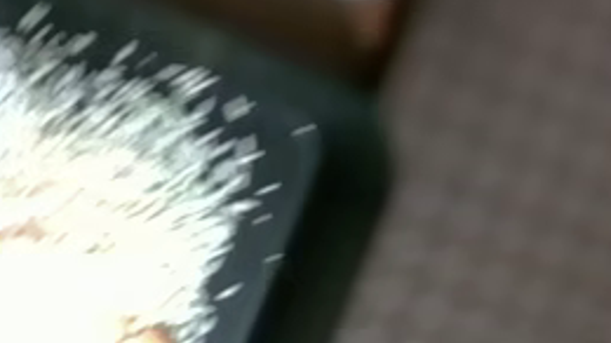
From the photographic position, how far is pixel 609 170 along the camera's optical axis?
292 millimetres

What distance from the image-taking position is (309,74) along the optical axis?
247mm

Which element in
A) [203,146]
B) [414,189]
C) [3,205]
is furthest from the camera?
[414,189]

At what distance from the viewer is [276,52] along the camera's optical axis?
248mm

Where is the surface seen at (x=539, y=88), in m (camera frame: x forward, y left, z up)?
(0.279, -0.078, 0.029)

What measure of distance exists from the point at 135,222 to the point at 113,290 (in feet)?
0.074

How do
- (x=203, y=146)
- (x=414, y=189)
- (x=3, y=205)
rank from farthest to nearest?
(x=414, y=189), (x=203, y=146), (x=3, y=205)

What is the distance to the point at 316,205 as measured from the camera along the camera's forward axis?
0.832 ft

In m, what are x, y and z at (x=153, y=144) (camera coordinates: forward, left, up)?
(0.237, 0.048, 0.009)

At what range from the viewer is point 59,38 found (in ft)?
0.735

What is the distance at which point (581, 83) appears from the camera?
284 millimetres

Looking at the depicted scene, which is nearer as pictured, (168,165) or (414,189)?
(168,165)

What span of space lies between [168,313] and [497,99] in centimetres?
13.2

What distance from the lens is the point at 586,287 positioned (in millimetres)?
295

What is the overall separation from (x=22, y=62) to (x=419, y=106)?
0.429 ft

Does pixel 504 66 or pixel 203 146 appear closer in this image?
pixel 203 146

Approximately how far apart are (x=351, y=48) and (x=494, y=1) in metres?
0.052

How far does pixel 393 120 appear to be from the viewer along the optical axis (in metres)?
0.264

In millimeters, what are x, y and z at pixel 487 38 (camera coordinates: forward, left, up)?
(271, -59, 45)

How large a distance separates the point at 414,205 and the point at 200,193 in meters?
0.074

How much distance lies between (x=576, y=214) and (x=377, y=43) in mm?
96

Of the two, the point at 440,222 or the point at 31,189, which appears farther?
the point at 440,222

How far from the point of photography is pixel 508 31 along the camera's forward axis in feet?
0.896
